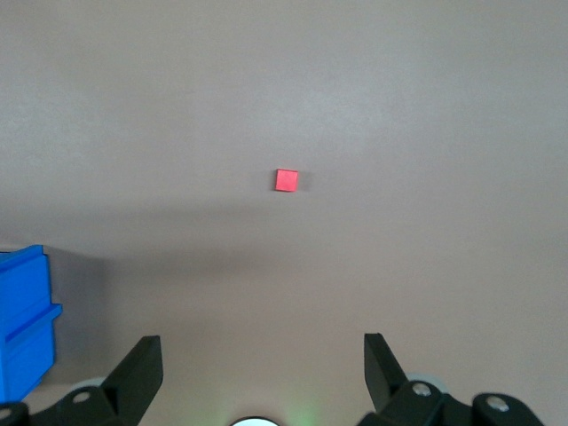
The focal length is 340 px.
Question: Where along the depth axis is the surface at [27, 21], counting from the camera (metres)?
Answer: It's 0.557 m away.

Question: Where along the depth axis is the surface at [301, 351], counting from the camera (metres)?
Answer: It's 0.680 m away.

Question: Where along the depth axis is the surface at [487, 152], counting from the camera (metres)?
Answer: It's 0.611 m away.

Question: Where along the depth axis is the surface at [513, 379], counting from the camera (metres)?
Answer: It's 0.702 m away.

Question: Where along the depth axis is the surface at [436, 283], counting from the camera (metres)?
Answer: It's 0.658 m away.

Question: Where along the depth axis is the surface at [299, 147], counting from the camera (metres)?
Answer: It's 0.604 m away.

